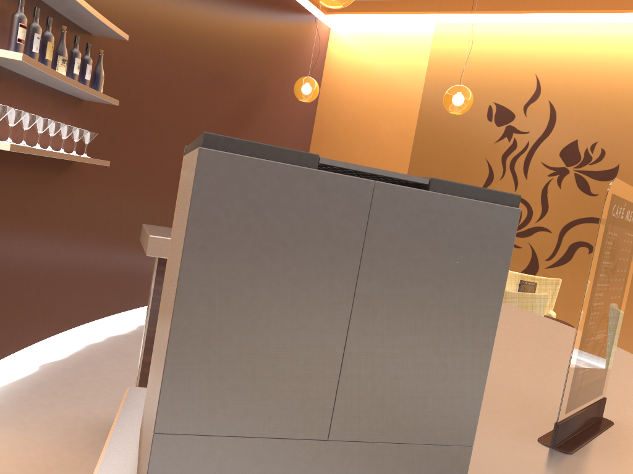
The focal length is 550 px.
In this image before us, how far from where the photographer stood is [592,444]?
0.86 m

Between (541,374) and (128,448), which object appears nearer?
(128,448)

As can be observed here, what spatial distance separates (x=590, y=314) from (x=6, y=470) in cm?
253

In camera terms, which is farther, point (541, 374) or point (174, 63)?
point (174, 63)

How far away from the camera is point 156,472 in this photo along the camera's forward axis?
1.32 feet

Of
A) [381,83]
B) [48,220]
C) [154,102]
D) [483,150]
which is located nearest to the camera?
[48,220]

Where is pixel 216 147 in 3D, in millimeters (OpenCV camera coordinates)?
(-71, -64, 388)

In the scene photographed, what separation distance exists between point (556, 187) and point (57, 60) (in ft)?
17.4

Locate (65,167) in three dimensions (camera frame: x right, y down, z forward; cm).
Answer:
(-170, -47, 371)

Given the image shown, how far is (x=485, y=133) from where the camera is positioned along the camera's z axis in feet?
22.0

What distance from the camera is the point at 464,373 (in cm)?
46

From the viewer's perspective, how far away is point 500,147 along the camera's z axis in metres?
6.61

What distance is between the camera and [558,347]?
1598mm

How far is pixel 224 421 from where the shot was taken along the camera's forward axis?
41cm

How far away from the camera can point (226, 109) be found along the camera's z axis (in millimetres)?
5981

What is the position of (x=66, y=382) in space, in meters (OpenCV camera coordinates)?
(-1.56, 0.91, 3.43)

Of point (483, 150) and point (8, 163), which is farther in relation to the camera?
point (483, 150)

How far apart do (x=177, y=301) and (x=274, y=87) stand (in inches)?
263

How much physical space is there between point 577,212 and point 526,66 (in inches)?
71.6

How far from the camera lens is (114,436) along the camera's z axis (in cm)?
63

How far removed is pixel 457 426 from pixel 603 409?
26.8 inches

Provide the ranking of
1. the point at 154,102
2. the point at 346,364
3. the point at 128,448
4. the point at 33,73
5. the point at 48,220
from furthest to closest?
the point at 154,102, the point at 48,220, the point at 33,73, the point at 128,448, the point at 346,364

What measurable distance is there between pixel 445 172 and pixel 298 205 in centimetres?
676
